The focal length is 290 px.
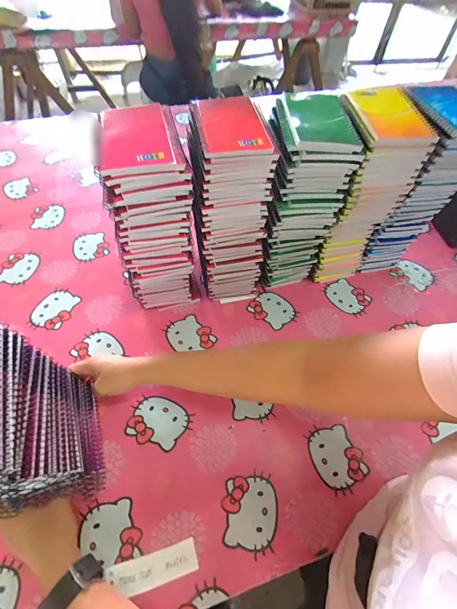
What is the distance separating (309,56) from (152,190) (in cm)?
205.9

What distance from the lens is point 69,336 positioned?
1.651ft

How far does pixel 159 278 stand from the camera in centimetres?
46.3

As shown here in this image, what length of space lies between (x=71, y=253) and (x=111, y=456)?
0.416 meters

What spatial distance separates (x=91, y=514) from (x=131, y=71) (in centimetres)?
242.3

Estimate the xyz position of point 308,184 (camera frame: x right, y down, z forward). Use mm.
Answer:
(109, -163, 389)

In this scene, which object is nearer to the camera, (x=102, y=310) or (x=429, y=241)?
(x=102, y=310)

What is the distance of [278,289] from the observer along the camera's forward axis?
0.577 m

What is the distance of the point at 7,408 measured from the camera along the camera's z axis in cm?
24.4

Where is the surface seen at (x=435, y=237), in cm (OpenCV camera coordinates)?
(48.0, -15.5, 66.3)

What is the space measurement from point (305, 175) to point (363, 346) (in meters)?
0.237

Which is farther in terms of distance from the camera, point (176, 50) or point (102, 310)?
point (176, 50)

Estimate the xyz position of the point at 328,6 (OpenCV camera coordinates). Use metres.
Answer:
(0.574, -1.714, 1.643)

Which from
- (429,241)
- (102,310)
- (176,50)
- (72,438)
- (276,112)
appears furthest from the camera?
(176,50)

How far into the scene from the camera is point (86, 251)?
2.000 ft

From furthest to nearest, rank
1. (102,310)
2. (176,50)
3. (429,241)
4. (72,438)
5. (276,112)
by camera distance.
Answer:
(176,50), (429,241), (102,310), (276,112), (72,438)

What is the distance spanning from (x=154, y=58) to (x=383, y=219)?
1.426 m

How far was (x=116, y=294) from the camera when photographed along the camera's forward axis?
1.812 feet

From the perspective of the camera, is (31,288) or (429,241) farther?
(429,241)

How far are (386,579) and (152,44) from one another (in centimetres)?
178.1

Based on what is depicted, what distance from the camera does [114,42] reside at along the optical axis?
1.394 meters

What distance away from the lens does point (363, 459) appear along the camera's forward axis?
1.369 ft

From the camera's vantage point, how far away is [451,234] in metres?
0.636
